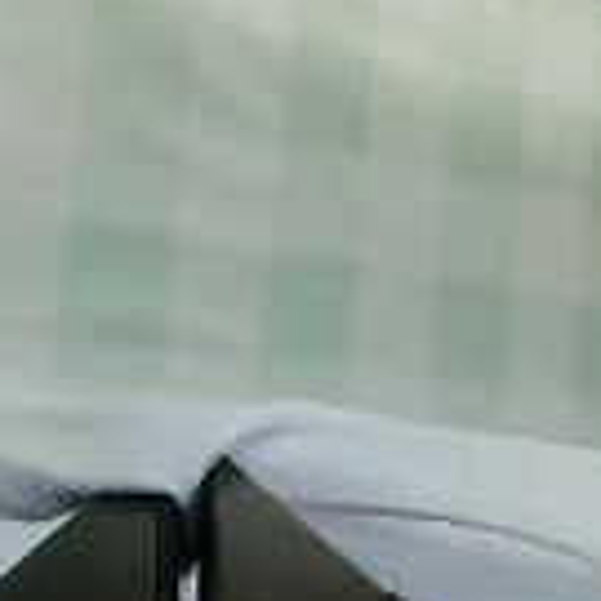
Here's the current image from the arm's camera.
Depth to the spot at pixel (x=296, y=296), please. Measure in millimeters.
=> 386 mm
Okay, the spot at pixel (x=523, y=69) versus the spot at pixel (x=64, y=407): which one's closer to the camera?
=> the spot at pixel (x=64, y=407)
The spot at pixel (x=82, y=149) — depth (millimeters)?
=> 345 mm
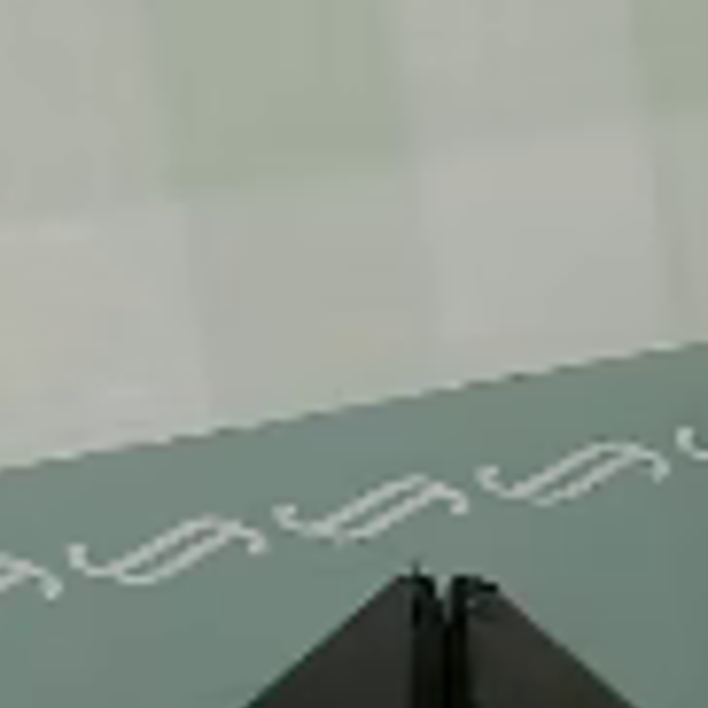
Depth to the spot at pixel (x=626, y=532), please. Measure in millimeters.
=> 320 mm
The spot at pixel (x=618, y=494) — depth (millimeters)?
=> 319 mm
